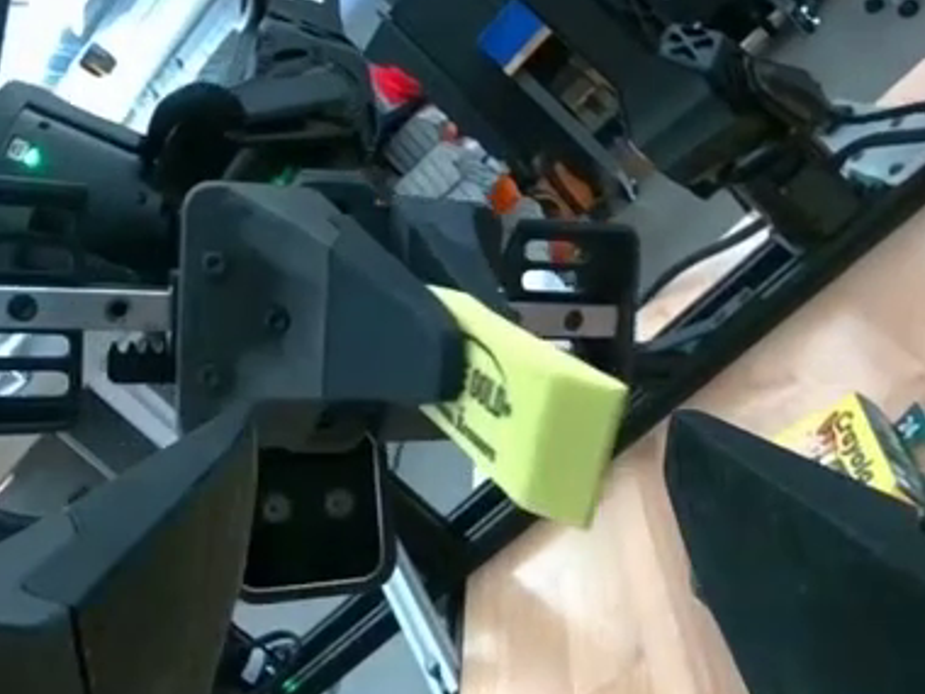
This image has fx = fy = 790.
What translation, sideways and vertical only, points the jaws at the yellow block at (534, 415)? Aligning the claw with the yellow block at (534, 415) in the gripper frame takes 0.3 in right and 0.3 in up.
